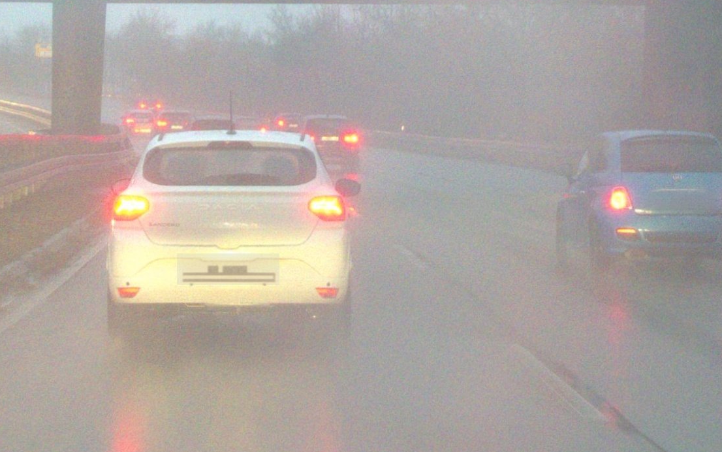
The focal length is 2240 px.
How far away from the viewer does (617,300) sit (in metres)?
21.3

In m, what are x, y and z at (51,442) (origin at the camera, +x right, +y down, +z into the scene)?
(-1.98, 1.38, 14.36)

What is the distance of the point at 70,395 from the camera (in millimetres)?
14441

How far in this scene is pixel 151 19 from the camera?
14.4m

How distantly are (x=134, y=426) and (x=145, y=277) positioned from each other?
3.16 ft

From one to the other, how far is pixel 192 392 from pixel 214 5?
8.23 feet

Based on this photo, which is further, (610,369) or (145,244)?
(610,369)

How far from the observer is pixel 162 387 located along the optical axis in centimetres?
1442

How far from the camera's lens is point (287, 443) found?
14.5 m

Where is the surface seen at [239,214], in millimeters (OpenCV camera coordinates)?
(-783, -75, 14478)

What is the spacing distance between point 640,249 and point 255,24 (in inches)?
308

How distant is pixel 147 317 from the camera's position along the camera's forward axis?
14502 millimetres

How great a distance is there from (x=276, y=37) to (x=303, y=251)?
140 cm

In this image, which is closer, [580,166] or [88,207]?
[88,207]

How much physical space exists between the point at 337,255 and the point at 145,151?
4.64 feet

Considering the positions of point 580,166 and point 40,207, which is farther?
point 580,166

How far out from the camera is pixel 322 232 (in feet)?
47.8

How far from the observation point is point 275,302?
1453 cm

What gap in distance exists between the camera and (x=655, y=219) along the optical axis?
69.8ft

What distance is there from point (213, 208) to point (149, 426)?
1458 millimetres

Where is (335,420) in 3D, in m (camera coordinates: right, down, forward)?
(-0.16, 1.24, 14.47)
